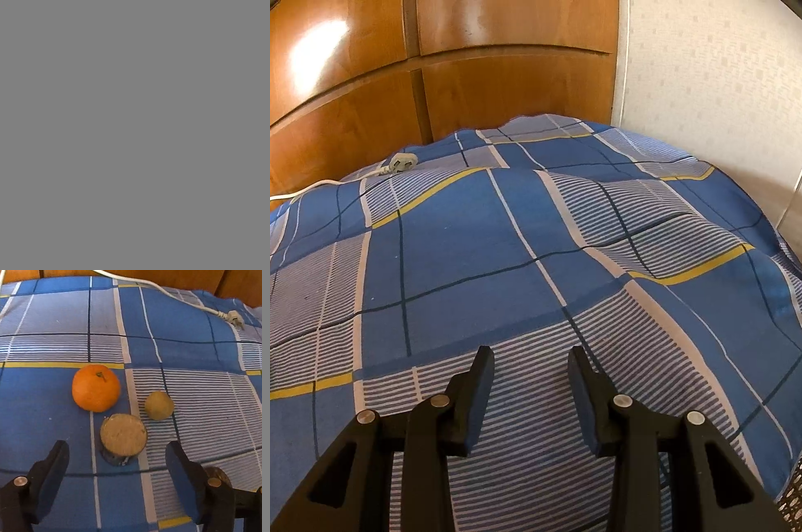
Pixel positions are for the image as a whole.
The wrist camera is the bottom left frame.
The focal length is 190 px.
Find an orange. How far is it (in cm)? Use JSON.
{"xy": [96, 388], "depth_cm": 14.4}
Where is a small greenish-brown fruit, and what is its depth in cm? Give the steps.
Location: (159, 405)
Edge pixels: (159, 390), (159, 420)
Span in pixels = 420 - 390 = 30 px
Real span ≈ 2.5 cm
Distance from the camera = focal length * real span / span in pixels = 190 * 2.5 / 30 = 15.8 cm
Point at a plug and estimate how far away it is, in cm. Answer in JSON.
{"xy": [234, 315], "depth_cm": 26.1}
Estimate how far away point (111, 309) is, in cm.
24.5
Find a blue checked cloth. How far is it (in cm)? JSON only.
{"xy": [25, 409], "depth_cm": 15.3}
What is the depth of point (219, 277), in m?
0.316
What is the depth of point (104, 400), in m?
0.148
